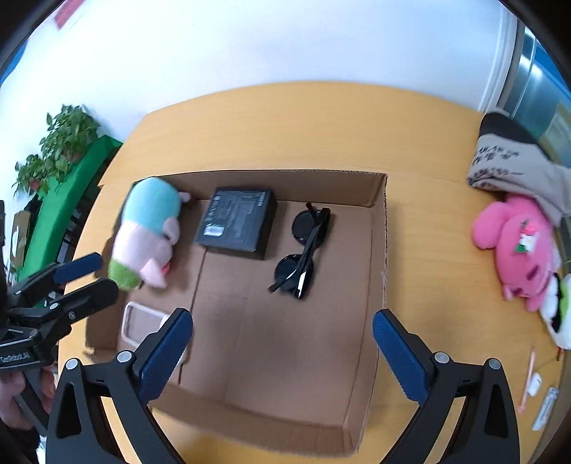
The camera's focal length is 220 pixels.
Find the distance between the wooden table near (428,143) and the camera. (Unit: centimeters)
35.7
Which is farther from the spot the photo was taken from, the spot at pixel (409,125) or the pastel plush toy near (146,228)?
spot at pixel (409,125)
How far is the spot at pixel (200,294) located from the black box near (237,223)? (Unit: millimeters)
128
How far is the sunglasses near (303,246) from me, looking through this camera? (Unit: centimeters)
32.3
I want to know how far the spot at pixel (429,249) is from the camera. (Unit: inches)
11.2
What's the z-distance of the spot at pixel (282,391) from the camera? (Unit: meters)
0.252
